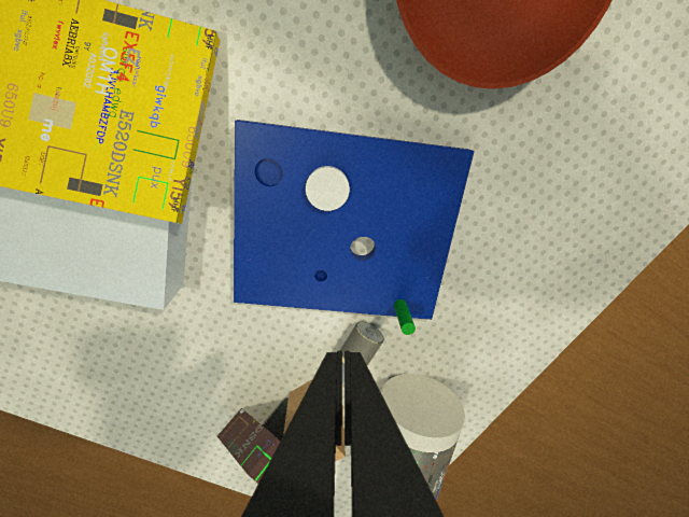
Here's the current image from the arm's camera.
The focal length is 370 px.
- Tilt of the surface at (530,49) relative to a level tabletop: 36°
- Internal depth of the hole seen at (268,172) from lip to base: 0.5 cm
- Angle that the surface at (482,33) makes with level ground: 4°
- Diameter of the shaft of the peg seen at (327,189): 2.9 cm
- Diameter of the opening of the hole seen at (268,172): 1.9 cm
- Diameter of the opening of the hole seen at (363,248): 1.9 cm
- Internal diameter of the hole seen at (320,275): 1.0 cm
